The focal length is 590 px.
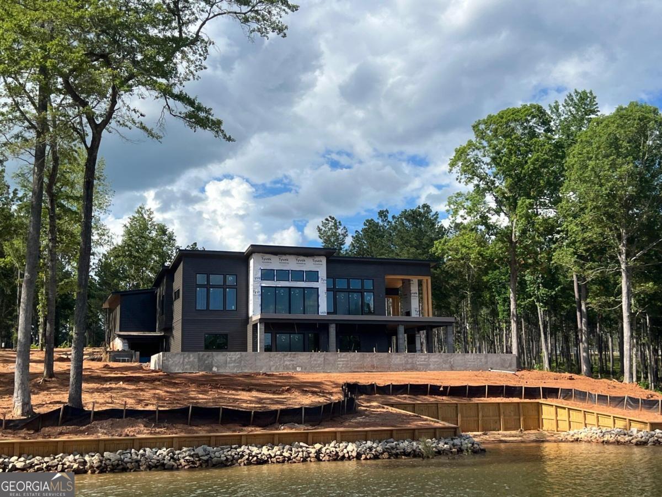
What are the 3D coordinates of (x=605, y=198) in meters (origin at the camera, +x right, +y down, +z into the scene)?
(16.47, -3.00, 35.59)

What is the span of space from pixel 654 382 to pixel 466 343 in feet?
67.2

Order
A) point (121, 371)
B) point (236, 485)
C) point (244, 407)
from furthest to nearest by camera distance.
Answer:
point (121, 371)
point (244, 407)
point (236, 485)

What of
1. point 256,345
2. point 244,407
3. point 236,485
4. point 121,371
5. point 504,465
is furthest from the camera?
point 256,345

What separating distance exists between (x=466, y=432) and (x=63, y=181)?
69.7 feet

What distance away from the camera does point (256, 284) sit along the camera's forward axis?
1476 inches

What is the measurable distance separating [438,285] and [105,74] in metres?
44.1

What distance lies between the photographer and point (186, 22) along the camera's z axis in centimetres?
2211

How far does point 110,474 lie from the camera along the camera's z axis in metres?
16.0

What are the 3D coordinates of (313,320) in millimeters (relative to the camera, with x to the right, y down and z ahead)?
(-1074, 4415, 36656)

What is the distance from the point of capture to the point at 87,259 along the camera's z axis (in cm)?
2039

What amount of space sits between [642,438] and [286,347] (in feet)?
68.7

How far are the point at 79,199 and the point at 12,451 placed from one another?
14.6 metres

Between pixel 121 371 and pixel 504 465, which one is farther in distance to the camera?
pixel 121 371

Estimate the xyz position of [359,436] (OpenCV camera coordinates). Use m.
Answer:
(0.93, 6.16, 19.45)

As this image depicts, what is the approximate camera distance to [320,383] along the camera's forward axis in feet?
92.7

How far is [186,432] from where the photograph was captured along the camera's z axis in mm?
18469

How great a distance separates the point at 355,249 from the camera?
7538 cm

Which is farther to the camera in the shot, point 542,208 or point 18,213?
point 542,208

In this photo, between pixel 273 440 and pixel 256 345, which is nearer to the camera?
pixel 273 440

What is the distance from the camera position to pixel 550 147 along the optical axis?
40.2m

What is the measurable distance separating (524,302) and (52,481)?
42662mm

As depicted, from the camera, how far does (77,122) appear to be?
21281mm
